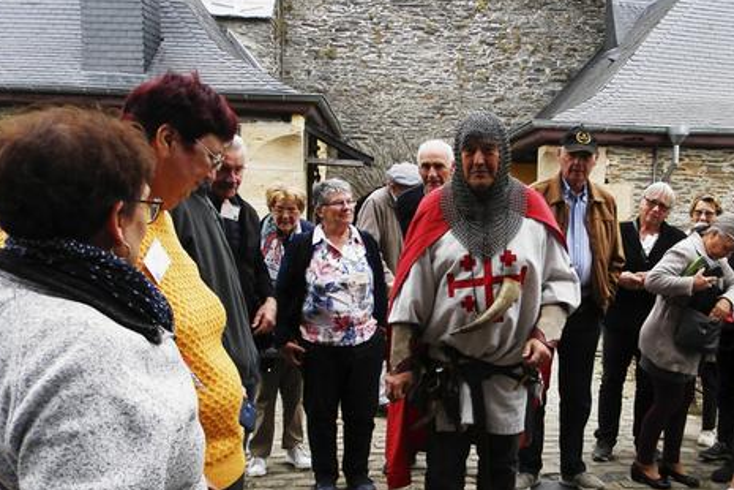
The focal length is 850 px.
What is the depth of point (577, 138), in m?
4.245
